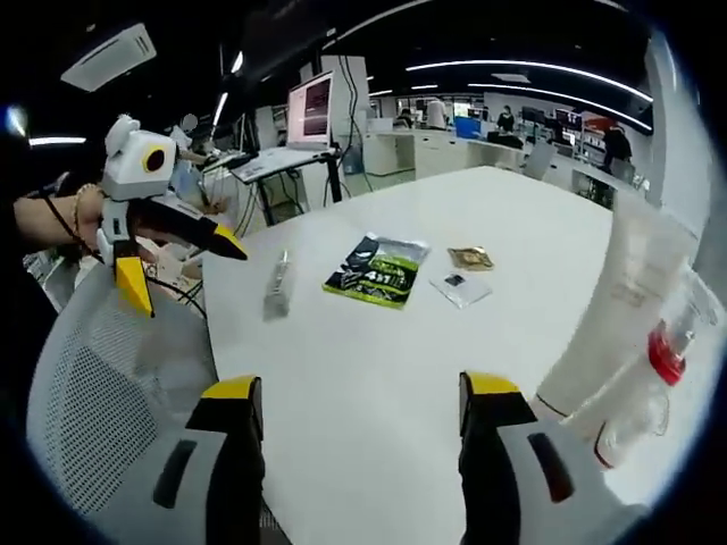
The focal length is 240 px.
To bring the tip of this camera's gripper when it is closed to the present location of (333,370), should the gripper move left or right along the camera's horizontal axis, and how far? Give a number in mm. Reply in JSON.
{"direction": "left", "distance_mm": 38}

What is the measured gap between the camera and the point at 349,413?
18.0 centimetres

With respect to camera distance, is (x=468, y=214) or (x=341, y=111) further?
(x=341, y=111)

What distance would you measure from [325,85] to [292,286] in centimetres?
56.4

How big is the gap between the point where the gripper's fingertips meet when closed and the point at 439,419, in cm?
9.4

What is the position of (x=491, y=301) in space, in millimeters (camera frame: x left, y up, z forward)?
(-164, -36, 269)

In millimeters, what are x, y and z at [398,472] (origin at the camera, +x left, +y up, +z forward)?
(-28, -151, 132)

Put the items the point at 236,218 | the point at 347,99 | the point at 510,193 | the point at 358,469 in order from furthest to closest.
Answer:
the point at 347,99, the point at 236,218, the point at 510,193, the point at 358,469

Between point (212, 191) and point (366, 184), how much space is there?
224.3 cm

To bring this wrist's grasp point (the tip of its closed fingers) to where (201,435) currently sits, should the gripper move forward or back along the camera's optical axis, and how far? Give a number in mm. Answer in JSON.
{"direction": "back", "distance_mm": 75}

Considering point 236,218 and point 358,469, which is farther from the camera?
point 236,218

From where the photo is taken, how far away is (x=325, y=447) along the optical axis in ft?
0.51

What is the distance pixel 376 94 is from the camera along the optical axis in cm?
435.3

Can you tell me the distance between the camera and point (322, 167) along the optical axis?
183.2cm

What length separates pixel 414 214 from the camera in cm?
50.4

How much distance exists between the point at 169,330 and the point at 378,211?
0.47 m

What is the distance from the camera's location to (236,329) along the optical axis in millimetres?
274

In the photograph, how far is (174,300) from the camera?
268 mm

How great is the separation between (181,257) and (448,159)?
2676mm

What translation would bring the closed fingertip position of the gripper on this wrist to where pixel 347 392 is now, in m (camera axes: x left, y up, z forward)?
(0.024, -0.053, 0.071)

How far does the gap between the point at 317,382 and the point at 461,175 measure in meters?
0.85

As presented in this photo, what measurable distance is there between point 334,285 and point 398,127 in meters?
3.96

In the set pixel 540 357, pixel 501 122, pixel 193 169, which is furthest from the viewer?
pixel 501 122

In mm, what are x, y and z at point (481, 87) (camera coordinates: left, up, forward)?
(-2727, 4196, 3708)

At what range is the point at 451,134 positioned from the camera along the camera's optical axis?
249.4 cm

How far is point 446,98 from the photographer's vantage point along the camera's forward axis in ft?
13.55

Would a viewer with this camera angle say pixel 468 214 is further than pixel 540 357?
Yes
